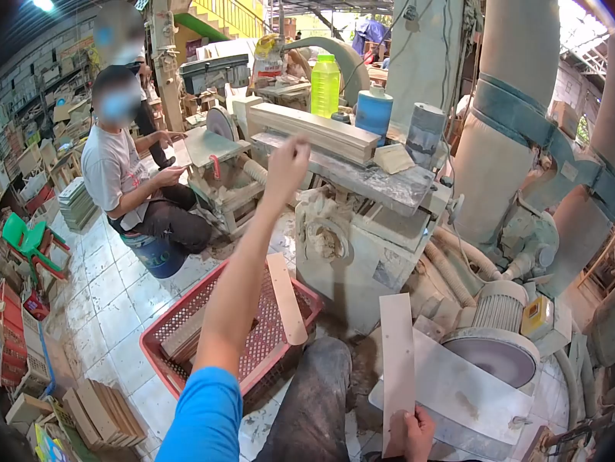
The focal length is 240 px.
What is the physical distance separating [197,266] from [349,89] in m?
1.38

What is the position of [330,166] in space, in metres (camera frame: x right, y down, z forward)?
(0.053, -0.146, 0.524)

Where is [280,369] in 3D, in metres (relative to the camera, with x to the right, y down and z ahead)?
(-0.107, 0.535, 0.797)

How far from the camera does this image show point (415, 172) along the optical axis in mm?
522

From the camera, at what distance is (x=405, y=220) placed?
64.1 cm

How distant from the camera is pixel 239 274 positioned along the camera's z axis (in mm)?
334

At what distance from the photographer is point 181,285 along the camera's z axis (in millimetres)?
1171

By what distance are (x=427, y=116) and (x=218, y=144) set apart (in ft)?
3.05

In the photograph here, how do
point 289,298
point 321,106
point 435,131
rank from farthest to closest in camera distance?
1. point 289,298
2. point 321,106
3. point 435,131

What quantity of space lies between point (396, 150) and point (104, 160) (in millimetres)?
950

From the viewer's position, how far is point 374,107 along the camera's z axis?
0.55 m

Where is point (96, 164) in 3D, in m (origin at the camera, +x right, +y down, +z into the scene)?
(-0.766, -0.238, 0.571)

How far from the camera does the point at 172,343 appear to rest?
2.470 ft

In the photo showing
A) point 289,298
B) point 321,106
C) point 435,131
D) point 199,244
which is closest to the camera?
point 435,131

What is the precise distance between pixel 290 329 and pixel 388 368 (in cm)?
39.0

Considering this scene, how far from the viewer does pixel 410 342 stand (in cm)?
41.1

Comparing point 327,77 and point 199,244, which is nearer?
point 327,77

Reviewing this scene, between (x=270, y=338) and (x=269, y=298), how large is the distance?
20.1cm

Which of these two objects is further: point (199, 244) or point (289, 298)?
point (199, 244)

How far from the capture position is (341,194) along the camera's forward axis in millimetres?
691

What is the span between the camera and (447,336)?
0.46 metres

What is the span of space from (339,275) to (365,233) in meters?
0.24
